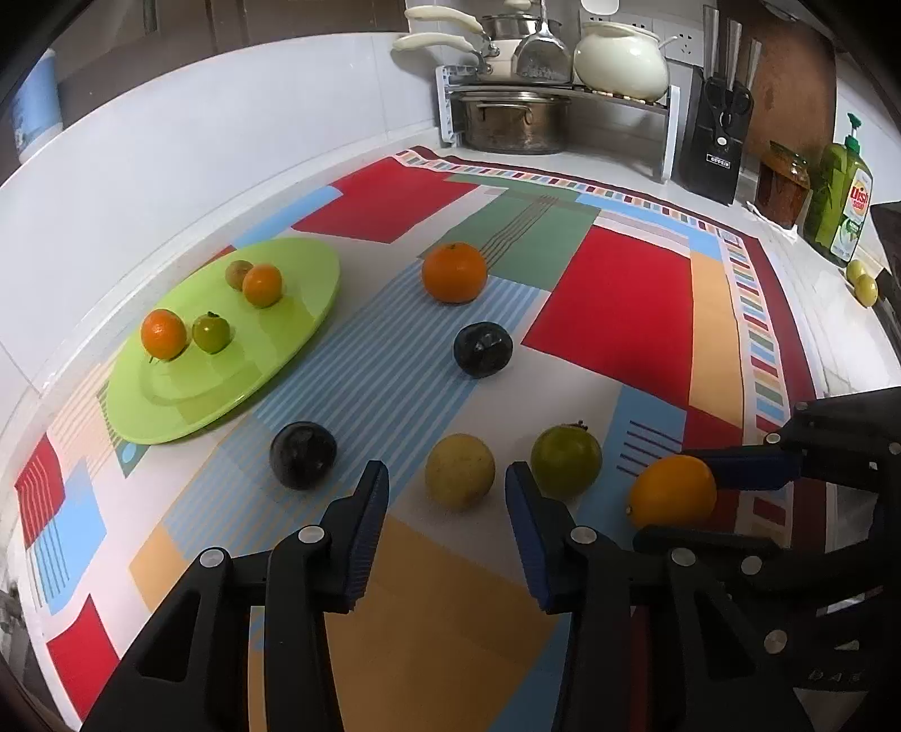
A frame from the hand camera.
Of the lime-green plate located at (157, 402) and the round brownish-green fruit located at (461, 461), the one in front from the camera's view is the round brownish-green fruit.
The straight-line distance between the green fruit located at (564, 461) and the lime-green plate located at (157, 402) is 24 centimetres.
